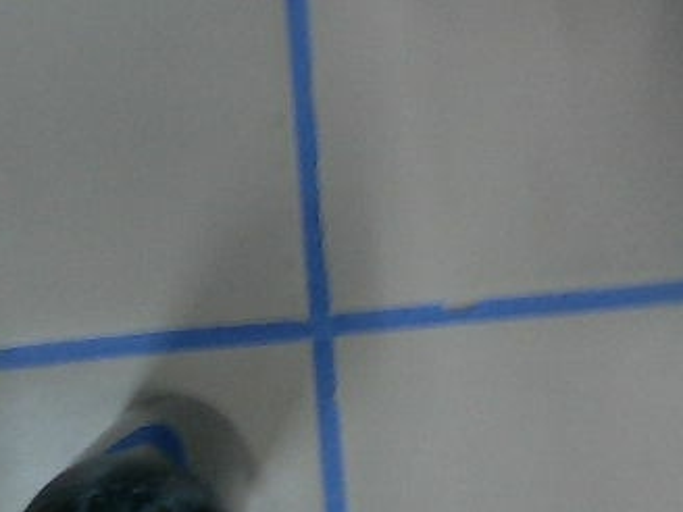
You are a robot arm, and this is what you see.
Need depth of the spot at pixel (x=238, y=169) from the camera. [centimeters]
42.5
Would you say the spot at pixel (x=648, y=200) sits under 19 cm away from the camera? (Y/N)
N
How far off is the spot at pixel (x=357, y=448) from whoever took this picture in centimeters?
43.1
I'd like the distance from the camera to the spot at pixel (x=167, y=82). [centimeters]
42.2
